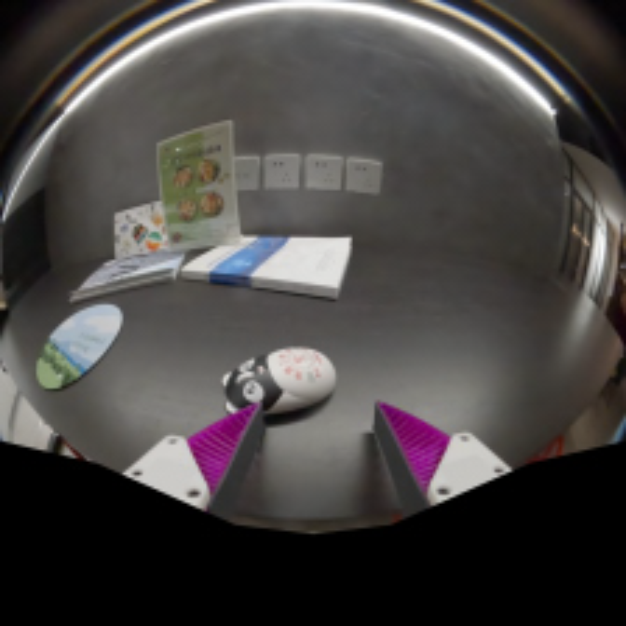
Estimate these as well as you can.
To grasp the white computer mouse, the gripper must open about 5 cm.
